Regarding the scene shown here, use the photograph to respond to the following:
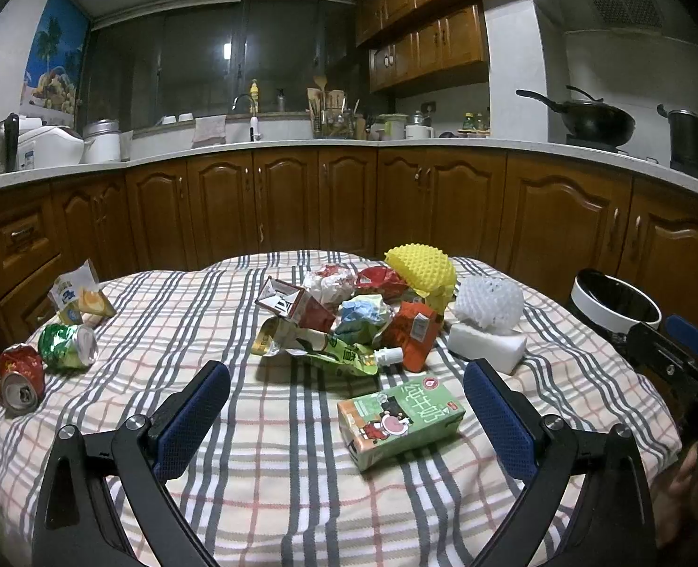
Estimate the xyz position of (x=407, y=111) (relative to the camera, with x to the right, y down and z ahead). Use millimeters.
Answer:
(477, -1381, 2009)

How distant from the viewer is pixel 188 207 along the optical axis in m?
1.28

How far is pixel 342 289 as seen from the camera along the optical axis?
376 millimetres

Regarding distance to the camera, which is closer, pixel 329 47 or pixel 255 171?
pixel 255 171

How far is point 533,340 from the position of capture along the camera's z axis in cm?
30.7

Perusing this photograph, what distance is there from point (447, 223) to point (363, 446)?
1135 millimetres

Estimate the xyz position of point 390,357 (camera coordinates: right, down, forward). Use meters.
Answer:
(0.039, 0.070, 0.266)

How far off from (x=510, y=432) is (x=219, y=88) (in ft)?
7.62

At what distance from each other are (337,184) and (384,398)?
1.49 meters

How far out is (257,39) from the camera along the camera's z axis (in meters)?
1.54

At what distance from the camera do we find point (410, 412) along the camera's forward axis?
0.624ft

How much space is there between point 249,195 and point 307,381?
1343 mm

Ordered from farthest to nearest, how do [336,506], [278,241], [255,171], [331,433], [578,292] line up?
[278,241] > [255,171] > [578,292] > [331,433] > [336,506]

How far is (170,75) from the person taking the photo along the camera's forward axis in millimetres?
1406

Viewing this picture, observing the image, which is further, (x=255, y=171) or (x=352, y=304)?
(x=255, y=171)

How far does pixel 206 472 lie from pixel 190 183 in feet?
4.73

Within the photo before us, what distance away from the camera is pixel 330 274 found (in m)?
0.38

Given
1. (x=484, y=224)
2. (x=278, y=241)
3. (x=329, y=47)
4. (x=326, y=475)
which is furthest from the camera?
(x=329, y=47)

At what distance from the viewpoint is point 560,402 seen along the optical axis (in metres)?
0.21

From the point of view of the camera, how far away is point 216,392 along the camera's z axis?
0.09 metres

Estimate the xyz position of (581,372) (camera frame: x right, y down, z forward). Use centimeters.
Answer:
(26.2, 10.1, 23.7)

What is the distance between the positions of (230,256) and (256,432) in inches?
55.65

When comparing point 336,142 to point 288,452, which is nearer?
point 288,452
